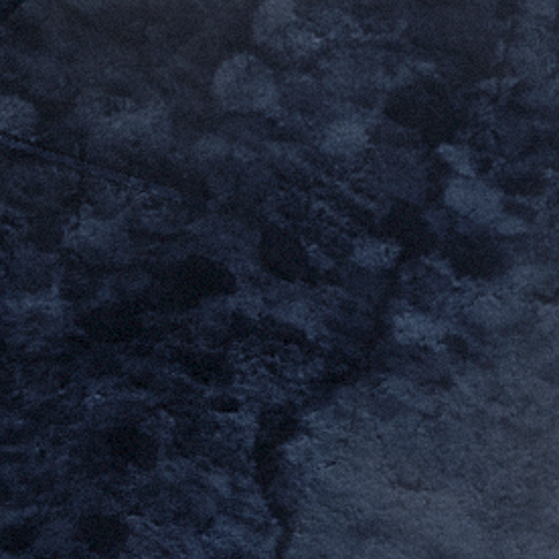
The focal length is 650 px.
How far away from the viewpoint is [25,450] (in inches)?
76.6

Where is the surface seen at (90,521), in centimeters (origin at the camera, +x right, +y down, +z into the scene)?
(-66, 85, 218)

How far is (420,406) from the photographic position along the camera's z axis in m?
2.02

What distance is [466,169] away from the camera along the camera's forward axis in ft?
6.28

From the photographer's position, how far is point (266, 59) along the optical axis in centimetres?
192

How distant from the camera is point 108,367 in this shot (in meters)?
2.00

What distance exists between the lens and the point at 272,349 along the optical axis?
204 centimetres

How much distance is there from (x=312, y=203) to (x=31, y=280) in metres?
0.84

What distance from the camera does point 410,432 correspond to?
2041mm

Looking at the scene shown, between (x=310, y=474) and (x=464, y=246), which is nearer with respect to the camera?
(x=464, y=246)

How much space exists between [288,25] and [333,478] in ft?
4.57

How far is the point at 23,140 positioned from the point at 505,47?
1.32 meters

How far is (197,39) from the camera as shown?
1.79 meters

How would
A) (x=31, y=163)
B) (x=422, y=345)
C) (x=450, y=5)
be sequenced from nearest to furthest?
(x=31, y=163) → (x=450, y=5) → (x=422, y=345)

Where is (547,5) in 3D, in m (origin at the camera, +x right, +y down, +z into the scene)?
(0.72, -0.73, 1.84)

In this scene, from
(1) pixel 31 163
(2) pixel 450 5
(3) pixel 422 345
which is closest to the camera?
(1) pixel 31 163

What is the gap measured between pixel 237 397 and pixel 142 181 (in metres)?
0.74

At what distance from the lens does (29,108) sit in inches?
65.0

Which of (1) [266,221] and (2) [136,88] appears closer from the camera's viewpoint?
(2) [136,88]

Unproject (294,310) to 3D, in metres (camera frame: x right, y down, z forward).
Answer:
(0.04, 0.11, 2.02)

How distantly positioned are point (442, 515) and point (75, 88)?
1682 millimetres

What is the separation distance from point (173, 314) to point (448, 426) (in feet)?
3.07

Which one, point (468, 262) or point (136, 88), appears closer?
point (136, 88)
